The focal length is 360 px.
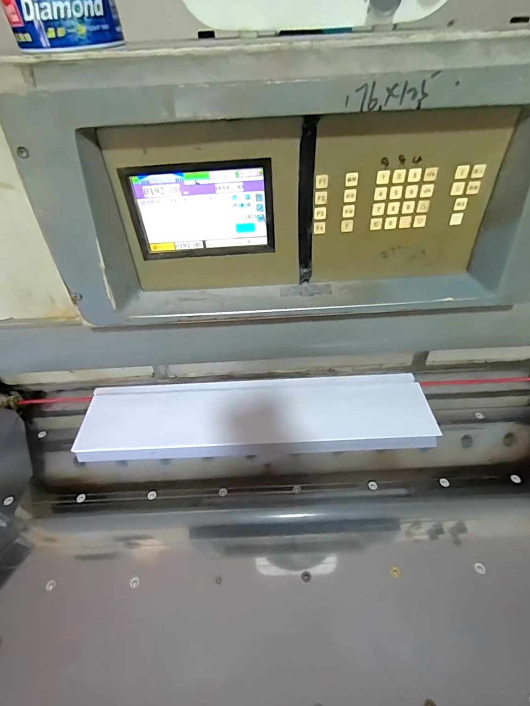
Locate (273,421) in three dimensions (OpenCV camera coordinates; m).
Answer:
(0.019, 0.153, 0.798)

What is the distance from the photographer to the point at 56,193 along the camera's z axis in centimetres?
37.4

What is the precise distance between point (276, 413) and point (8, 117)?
2.110 ft

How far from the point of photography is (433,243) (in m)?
0.458

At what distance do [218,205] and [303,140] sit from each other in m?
0.118

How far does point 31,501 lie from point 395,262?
1.034 meters

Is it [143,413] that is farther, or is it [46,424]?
[46,424]

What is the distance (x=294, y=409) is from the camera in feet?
2.659

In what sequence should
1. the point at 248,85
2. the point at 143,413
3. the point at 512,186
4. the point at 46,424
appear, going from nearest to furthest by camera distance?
1. the point at 248,85
2. the point at 512,186
3. the point at 143,413
4. the point at 46,424

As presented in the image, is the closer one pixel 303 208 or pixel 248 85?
pixel 248 85

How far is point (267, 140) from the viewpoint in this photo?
14.64 inches

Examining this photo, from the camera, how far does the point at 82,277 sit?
0.430m

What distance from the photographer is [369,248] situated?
1.508 ft

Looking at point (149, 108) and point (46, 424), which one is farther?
point (46, 424)

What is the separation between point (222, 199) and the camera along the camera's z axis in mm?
420

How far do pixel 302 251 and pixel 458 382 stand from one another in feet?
2.301

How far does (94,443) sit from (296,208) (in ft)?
2.134

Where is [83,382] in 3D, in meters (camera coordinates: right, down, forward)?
(-0.422, 0.069, 0.830)

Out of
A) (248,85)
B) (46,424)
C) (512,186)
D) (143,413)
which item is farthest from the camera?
(46,424)

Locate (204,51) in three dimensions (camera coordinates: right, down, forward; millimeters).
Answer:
(-60, -300, 356)

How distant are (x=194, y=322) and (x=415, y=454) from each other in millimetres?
777

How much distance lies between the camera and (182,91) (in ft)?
1.073

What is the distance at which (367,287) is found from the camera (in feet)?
1.588
